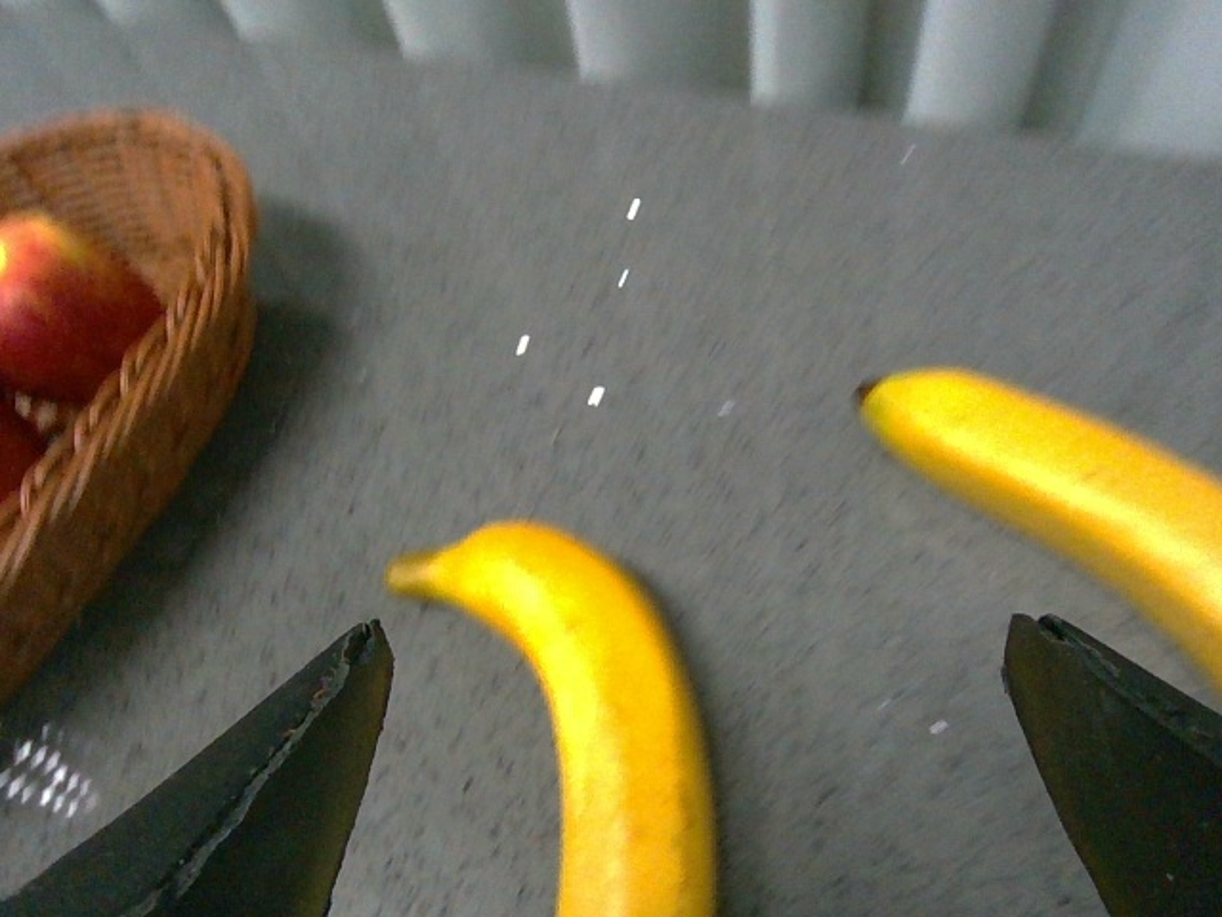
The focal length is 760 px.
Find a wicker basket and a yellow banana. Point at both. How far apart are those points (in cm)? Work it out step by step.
Wicker basket: pixel (146, 182), depth: about 37.7 cm
Yellow banana: pixel (1075, 482), depth: about 21.6 cm
Offset across the image: about 39.5 cm
Depth offset = 37.7 - 21.6 = 16.1 cm
Total distance = sqrt(offset across the image^2 + depth offset^2) = sqrt(39.5^2 + 16.1^2) = 42.7 cm
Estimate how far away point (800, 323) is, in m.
0.313
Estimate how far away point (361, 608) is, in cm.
27.4
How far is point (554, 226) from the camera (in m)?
0.376
